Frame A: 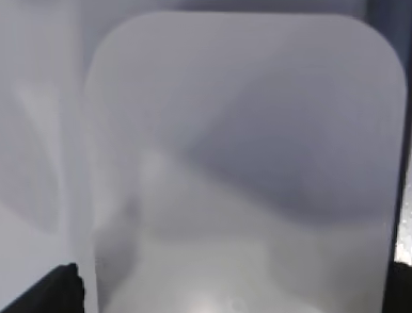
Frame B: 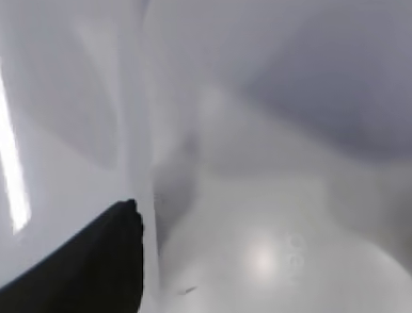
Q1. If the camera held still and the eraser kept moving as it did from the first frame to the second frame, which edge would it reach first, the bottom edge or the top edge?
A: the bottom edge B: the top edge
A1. B

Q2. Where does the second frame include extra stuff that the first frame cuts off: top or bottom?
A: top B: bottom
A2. B

